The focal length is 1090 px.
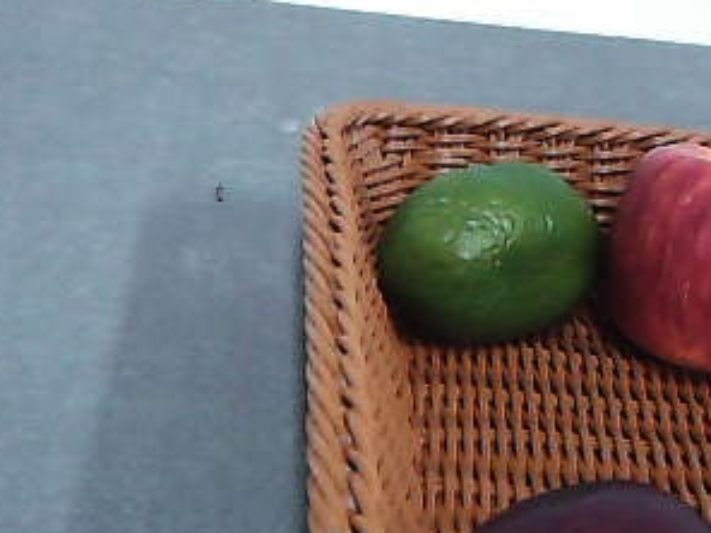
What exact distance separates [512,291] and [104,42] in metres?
0.359

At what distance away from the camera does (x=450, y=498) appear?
29.7 centimetres

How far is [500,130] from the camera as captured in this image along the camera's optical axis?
40.3cm

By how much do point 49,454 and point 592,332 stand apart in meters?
0.185

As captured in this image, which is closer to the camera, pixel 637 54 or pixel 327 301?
pixel 327 301

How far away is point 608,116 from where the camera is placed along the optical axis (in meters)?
0.606

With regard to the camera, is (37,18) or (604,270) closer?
(604,270)

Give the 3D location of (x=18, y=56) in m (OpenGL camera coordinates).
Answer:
(-0.176, 0.109, -0.581)

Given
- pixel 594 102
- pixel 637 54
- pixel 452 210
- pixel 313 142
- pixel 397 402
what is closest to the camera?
pixel 397 402

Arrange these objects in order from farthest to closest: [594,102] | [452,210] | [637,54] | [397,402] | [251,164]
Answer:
[637,54] → [594,102] → [251,164] → [452,210] → [397,402]

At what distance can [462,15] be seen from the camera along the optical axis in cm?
72.6

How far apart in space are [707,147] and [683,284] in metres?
0.054

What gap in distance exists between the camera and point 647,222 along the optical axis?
345 mm

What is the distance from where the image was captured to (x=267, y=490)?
0.308 metres

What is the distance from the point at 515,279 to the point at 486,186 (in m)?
0.031

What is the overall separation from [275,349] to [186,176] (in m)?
0.137

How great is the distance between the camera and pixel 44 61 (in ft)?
1.898

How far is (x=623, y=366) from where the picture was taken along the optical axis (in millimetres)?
363

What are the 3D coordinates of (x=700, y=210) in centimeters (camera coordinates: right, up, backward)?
(10.5, 1.7, -33.3)

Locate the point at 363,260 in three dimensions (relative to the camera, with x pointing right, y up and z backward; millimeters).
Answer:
(3, 2, -328)

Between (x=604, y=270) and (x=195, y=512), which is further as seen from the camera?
(x=604, y=270)

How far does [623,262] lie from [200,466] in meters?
0.150

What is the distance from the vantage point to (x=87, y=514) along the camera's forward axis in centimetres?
29.2
